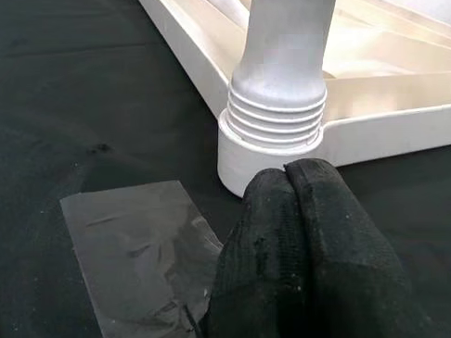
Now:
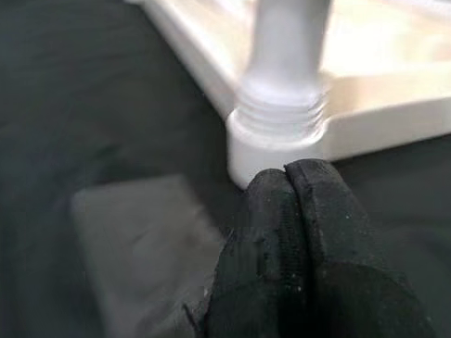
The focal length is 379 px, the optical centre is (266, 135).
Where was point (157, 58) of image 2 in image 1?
[145, 52]
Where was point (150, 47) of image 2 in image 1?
[138, 40]
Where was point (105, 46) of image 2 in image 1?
[89, 37]
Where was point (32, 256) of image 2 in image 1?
[15, 265]
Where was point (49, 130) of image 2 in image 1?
[31, 125]
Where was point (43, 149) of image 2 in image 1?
[24, 146]
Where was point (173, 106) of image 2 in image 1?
[163, 104]
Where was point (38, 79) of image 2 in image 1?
[17, 69]
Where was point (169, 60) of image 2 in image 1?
[158, 54]
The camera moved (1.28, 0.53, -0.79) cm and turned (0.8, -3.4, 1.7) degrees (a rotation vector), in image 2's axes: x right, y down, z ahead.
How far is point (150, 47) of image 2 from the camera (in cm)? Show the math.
In image 1: (138, 40)
Lens distortion: small
Corrected for the turn = (138, 40) rotated by (-0.8, 3.4, -1.7) degrees = (160, 51)
Disparity in x = 160 - 150 = 10 px
Pixels from centre = 160 - 266 = -106 px
Depth = (focal length × move right - pixels from centre × move ahead) / disparity = (379 × 1.28 - (-106) × (-0.79)) / 10 = (485.12 - 83.74) / 10 = 401.38 / 10 = 40.1 cm
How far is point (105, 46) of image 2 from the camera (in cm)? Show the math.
In image 1: (89, 37)
Lens distortion: small
Corrected for the turn = (89, 37) rotated by (-0.8, 3.4, -1.7) degrees = (114, 50)
Disparity in x = 114 - 105 = 9 px, too small to triangulate
Depth ≈ 40.4 cm
